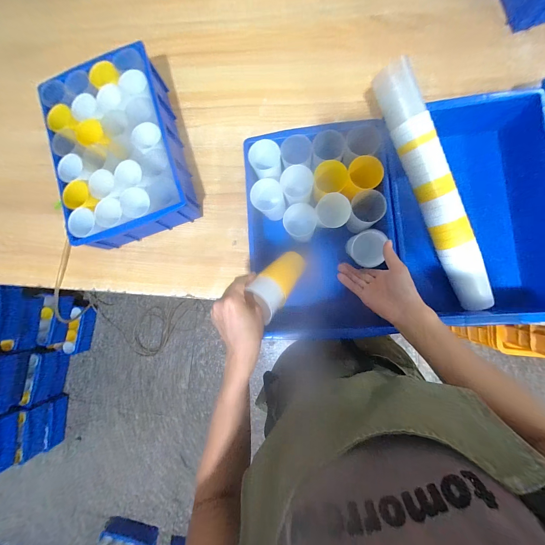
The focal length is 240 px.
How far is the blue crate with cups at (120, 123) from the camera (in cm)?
57.7
